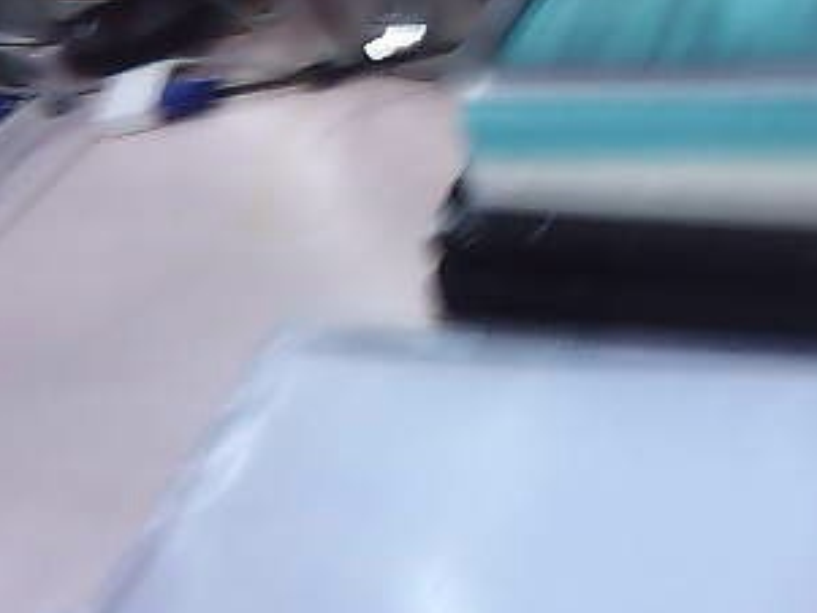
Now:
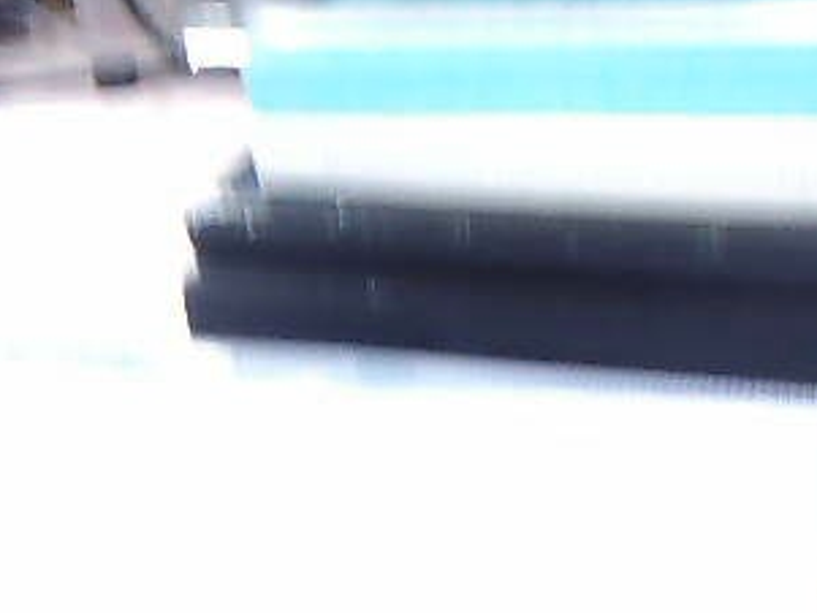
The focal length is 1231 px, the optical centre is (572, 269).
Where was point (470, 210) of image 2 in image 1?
[635, 226]
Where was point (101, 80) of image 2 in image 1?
[310, 82]
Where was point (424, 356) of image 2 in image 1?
[607, 332]
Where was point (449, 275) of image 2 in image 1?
[622, 276]
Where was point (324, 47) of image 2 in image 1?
[520, 110]
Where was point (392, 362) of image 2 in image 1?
[583, 336]
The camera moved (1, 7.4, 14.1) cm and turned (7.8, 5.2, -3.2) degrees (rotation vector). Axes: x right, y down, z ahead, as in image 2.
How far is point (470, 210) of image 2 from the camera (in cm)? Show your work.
Same point in image 1: (635, 226)
Lens distortion: small
With the camera's turn undone = (635, 226) rotated by (-7.8, -5.2, 3.2) degrees = (521, 395)
Shift in y = 395 - 210 = 185 px
Pixels from centre = 395 - 269 = 126 px
Depth = (focal length · move down - pixels from centre · move ahead) / shift = (1231 · 7.4 - 126 · 14.1) / 185 = (9109.4 - 1776.6) / 185 = 7332.8 / 185 = 39.6 cm
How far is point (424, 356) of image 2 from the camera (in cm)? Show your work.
Same point in image 1: (607, 332)
Lens distortion: small
With the camera's turn undone = (607, 332) rotated by (-7.8, -5.2, 3.2) degrees = (486, 501)
Shift in y = 501 - 356 = 145 px
Pixels from centre = 501 - 269 = 232 px
Depth = (focal length · move down - pixels from centre · move ahead) / shift = (1231 · 7.4 - 232 · 14.1) / 145 = (9109.4 - 3271.2) / 145 = 5838.2 / 145 = 40.3 cm
